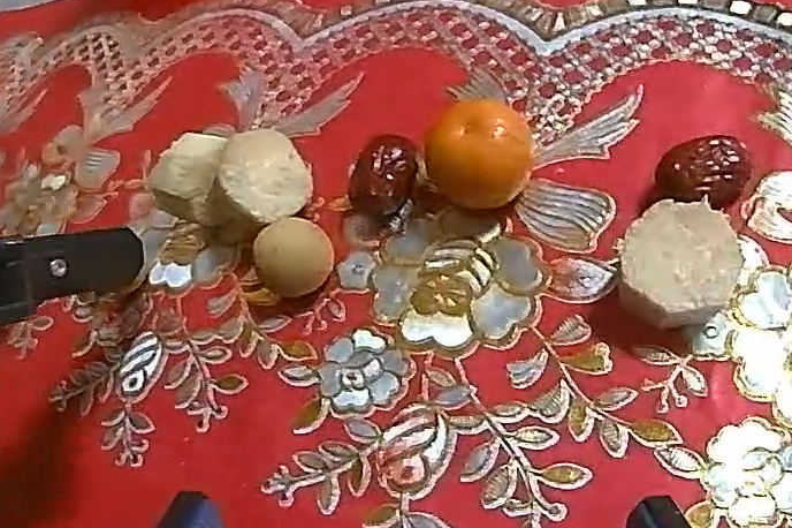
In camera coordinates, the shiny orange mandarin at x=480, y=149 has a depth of 19.5 cm.
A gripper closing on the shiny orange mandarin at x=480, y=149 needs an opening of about 3.2 cm.
